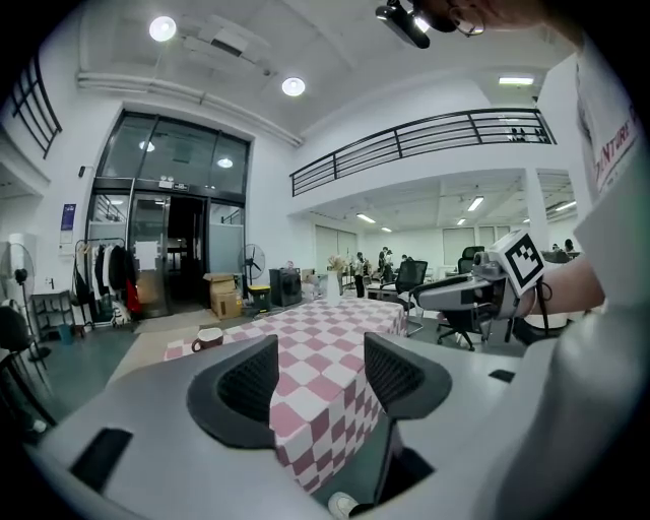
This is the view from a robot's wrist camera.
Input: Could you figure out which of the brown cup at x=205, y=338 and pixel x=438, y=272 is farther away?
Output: pixel x=438, y=272
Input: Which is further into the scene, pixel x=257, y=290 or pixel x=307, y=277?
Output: pixel x=307, y=277
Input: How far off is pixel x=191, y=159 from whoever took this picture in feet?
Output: approximately 8.2 feet
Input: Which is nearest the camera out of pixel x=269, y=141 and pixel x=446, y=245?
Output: pixel x=269, y=141
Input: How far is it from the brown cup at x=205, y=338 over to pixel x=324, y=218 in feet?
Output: approximately 18.2 feet
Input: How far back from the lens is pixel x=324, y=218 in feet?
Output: approximately 18.4 feet
